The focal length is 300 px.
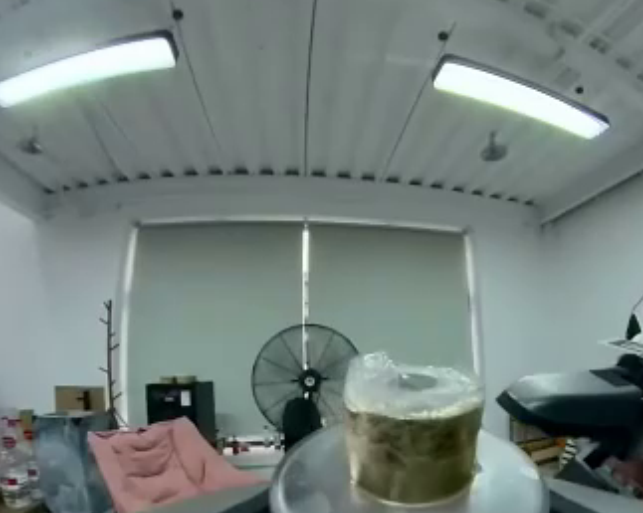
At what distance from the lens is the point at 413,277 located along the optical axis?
307.5cm

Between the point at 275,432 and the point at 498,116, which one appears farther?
the point at 275,432

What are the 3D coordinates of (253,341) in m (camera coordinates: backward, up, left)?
(-2.833, -0.774, 0.659)

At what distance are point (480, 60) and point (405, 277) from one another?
2.06m

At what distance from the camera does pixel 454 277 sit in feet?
10.13

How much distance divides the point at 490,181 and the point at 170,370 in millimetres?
3697

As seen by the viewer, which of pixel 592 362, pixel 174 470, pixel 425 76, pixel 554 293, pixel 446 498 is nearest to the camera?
pixel 446 498

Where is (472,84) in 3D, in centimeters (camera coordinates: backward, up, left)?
(-141.8, 94.4, -72.1)

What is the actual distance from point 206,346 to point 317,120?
218.4cm

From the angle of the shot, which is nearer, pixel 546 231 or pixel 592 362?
pixel 592 362

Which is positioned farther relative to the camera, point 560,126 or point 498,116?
point 498,116

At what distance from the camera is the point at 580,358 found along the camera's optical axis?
227.4 centimetres

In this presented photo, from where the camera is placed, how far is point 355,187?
10.276 feet

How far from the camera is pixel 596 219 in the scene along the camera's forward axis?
2.40 m

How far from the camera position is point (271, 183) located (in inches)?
122.52

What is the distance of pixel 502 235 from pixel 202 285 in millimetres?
3245

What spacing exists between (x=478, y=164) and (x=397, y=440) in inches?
122.24

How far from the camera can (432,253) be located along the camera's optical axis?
125.08 inches

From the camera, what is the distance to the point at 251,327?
2.88m

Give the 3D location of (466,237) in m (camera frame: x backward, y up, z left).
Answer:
(-3.200, 0.271, -1.610)

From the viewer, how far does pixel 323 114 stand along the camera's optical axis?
2312mm

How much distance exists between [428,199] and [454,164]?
52.1 cm

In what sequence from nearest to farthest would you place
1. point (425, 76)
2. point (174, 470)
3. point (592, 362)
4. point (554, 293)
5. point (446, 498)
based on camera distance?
1. point (446, 498)
2. point (174, 470)
3. point (425, 76)
4. point (592, 362)
5. point (554, 293)
